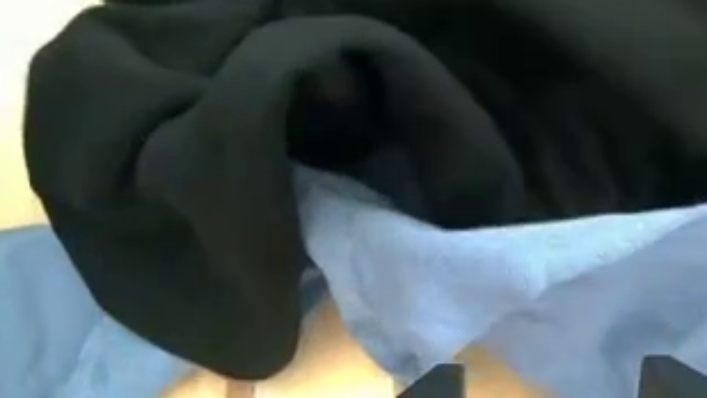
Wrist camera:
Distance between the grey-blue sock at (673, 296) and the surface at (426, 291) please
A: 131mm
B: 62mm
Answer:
B
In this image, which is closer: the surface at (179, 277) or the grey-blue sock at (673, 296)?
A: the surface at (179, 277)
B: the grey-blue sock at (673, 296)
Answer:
B
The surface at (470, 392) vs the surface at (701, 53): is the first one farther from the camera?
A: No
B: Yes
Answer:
B
